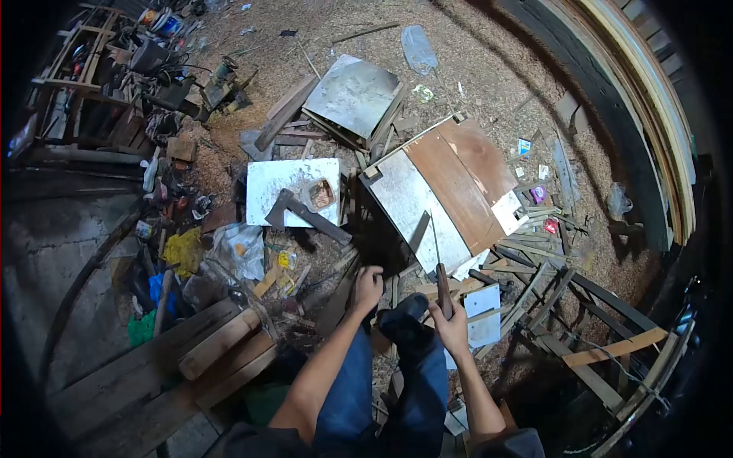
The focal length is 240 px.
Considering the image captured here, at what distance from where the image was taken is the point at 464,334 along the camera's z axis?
0.369 metres

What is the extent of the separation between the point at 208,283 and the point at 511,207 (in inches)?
54.76

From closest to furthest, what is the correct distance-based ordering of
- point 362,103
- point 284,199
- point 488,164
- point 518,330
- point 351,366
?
point 351,366
point 488,164
point 284,199
point 362,103
point 518,330

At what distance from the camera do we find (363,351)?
0.533 metres

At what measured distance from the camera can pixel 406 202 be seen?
0.676 meters

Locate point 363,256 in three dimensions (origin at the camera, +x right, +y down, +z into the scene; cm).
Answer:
(1.0, 13.2, 114.0)

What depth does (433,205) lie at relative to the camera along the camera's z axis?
2.173 ft

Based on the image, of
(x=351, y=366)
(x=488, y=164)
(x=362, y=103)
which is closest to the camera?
(x=351, y=366)

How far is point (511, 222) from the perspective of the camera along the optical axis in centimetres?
62.2

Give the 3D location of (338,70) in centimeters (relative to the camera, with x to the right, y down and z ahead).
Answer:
(-9.5, -67.4, 83.2)

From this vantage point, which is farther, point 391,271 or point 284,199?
point 391,271

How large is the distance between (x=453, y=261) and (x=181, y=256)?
1.282 m

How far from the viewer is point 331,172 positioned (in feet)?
2.421

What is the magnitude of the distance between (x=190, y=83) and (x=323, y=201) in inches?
33.38

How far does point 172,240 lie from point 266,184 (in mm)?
929

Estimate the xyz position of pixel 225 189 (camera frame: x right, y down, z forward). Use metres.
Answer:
(-0.758, -0.225, 1.156)

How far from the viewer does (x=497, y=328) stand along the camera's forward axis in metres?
0.975

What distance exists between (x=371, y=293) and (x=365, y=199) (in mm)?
598

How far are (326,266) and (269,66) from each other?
1204mm

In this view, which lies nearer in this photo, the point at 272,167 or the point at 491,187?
the point at 491,187

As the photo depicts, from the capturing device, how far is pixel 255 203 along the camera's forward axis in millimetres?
768

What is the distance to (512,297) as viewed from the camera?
0.976m

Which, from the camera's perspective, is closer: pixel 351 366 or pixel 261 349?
pixel 351 366
